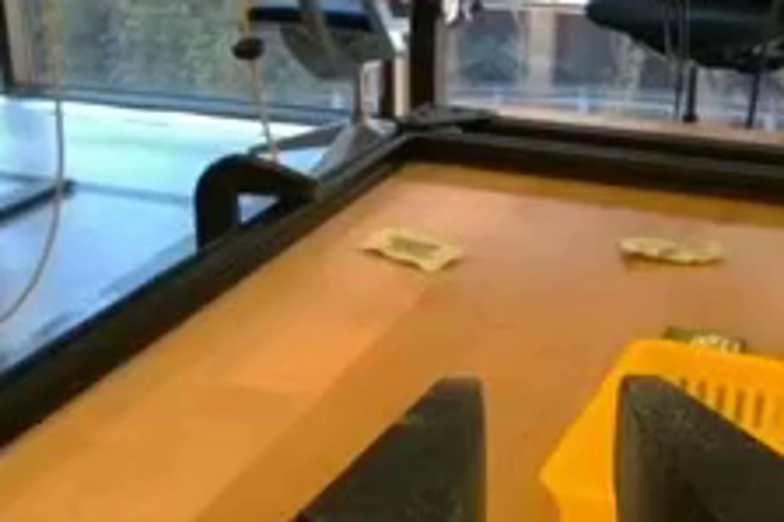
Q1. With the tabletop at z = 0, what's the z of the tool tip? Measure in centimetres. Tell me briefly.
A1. I'd estimate 19.4 centimeters.

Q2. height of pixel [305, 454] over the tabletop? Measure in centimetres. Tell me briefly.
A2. It's 0.0 centimeters up.

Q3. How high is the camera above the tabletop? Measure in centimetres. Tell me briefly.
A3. The camera is at 25.2 centimeters.

